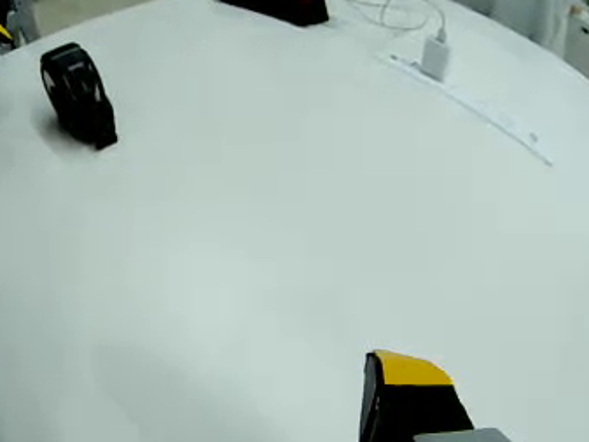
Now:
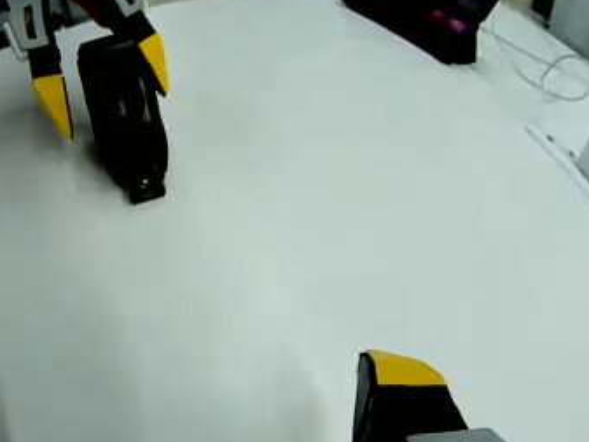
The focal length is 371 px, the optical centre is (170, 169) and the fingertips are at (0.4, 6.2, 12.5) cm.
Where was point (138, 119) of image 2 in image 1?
[92, 101]
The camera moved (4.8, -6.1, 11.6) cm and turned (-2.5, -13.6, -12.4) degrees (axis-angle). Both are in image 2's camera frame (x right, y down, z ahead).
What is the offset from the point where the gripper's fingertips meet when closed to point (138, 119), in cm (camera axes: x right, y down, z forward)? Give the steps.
Same point in image 1: (92, 101)
Lens distortion: small
Without the rotation = (92, 101) rotated by (2.5, 13.6, 12.4) degrees = (198, 80)
Parallax in x = 198 - 138 = 60 px
Pixels from centre = 198 - 170 = 28 px
Depth = (focal length × move right - pixels from centre × move ahead) / parallax = (371 × 4.8 - 28 × 11.6) / 60 = (1780.8 - 324.8) / 60 = 1456 / 60 = 24.3 cm
Right of the camera = (x - centre x) × depth / focal length = (138 - 170) × 24.3 / 371 = -2.1 cm
Down from the camera = (y - centre y) × depth / focal length = (119 - 169) × 24.3 / 371 = -3.3 cm
From the fingertips = (right, down, depth) - fingertips = (-2.1, -3.3, 24.3) - (0.4, 6.2, 12.5) = (-2.5, -9.5, 11.8) cm
Would the fingertips close on that exact spot? no
